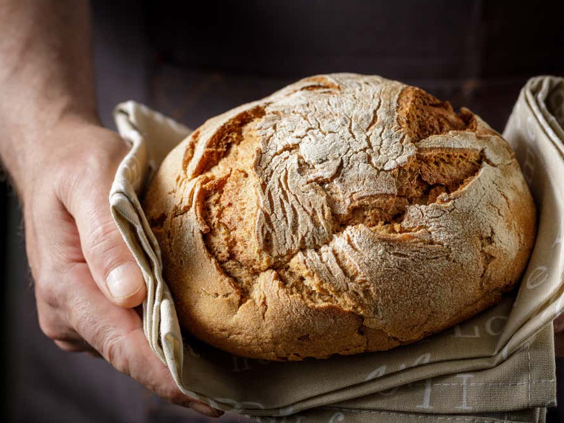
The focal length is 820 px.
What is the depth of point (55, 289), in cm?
53.4
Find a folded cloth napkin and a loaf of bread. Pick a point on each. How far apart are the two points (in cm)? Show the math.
Folded cloth napkin: at (431, 371), depth ≈ 47.9 cm
Loaf of bread: at (339, 221), depth ≈ 46.7 cm
Offset in the image plane ≈ 10.3 cm
Depth offset = 47.9 − 46.7 = 1.2 cm
Total distance = √(offset in the image plane² + depth offset²) = √(10.3² + 1.2²) = 10.4 cm
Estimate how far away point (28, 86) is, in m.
0.618
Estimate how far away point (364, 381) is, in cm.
48.3
